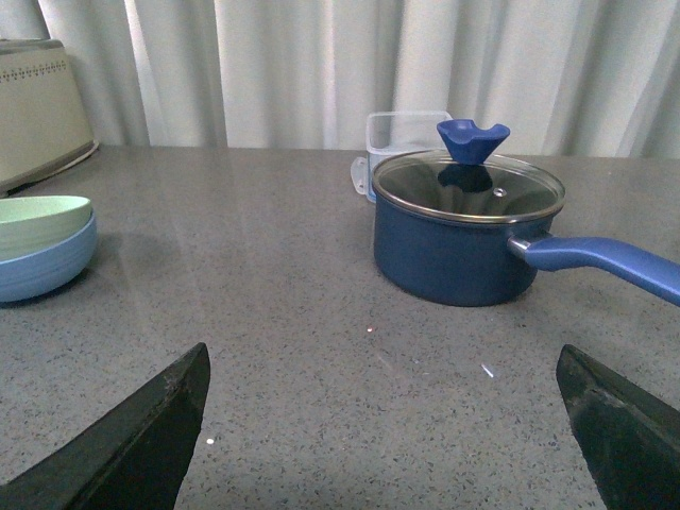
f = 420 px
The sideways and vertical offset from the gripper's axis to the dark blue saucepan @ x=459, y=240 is 0.085m right and 0.083m down.
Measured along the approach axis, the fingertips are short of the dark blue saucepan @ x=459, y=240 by 0.220m.
